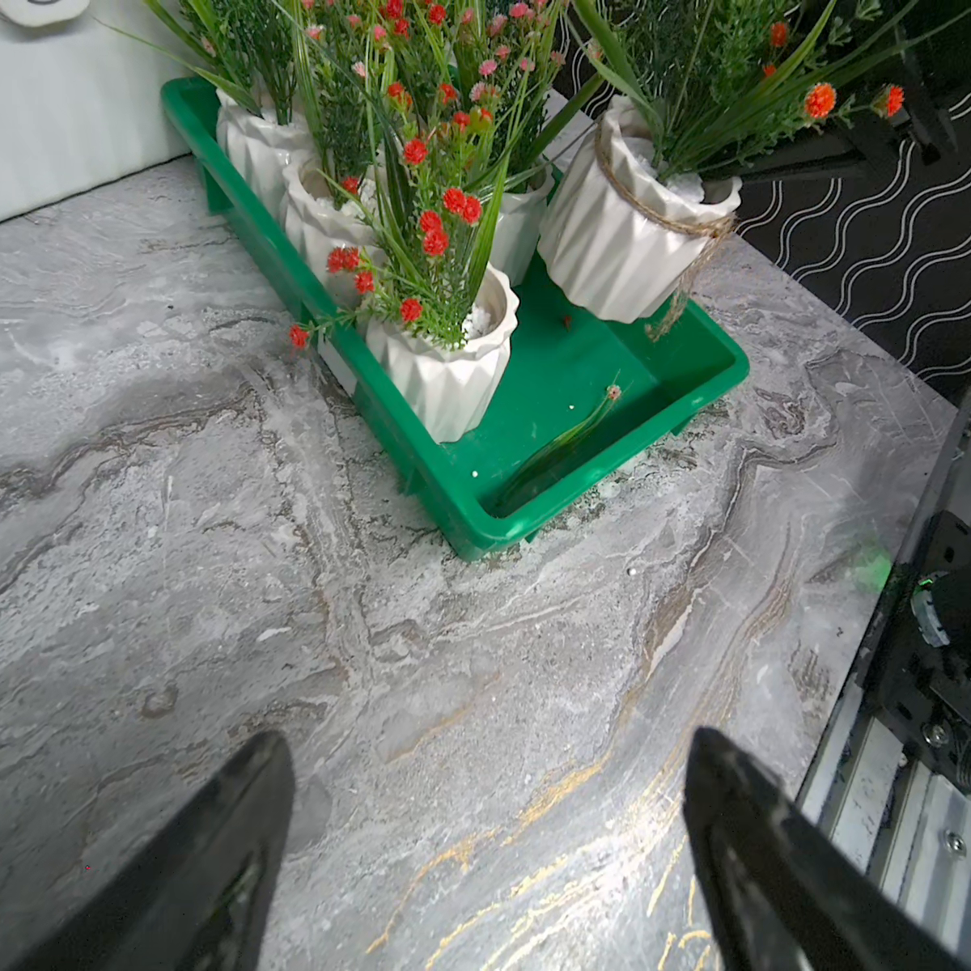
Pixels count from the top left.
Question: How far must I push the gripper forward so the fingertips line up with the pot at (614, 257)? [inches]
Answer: 9.8 inches

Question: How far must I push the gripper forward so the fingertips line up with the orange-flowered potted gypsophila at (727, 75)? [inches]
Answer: 9.1 inches

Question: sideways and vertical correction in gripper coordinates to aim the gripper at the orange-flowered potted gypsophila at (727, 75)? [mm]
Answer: 106 millimetres to the right, then 122 millimetres up

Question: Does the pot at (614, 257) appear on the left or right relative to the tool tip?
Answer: right

